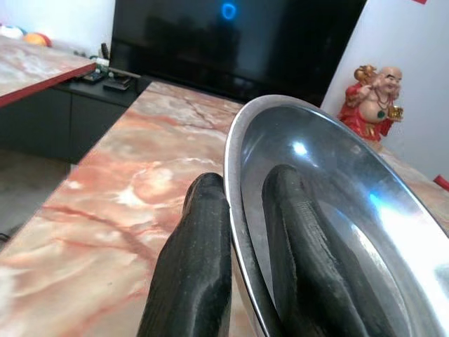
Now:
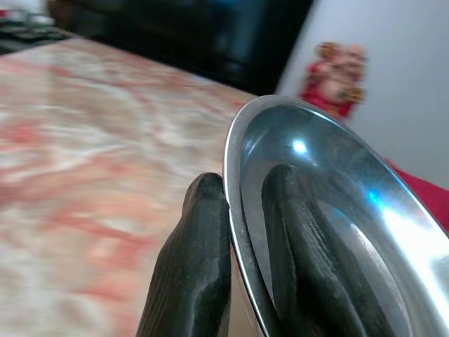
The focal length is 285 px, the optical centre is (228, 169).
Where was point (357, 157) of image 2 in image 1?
moved
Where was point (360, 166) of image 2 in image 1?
moved
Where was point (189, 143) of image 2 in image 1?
hidden
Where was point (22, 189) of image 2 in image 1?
hidden
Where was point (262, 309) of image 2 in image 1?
on the gripper
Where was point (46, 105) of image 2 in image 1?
[188, 157]
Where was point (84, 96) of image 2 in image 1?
[204, 144]
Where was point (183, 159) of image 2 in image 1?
hidden
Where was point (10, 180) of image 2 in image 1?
hidden
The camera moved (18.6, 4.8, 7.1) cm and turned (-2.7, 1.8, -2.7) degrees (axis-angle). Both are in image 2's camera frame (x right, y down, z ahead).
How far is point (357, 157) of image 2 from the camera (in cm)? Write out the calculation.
Match in image 1: it moved, so can't triangulate
Depth by eye ~ 19.1 cm
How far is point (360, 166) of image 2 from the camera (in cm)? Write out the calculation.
Match in image 1: it moved, so can't triangulate
Depth by eye ~ 19.3 cm
